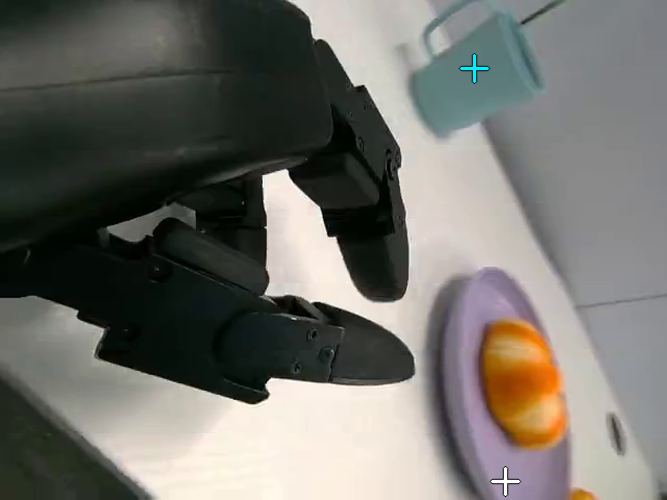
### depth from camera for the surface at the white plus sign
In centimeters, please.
29.8

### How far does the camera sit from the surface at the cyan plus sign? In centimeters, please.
33.1

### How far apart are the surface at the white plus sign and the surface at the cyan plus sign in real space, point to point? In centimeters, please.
32.1

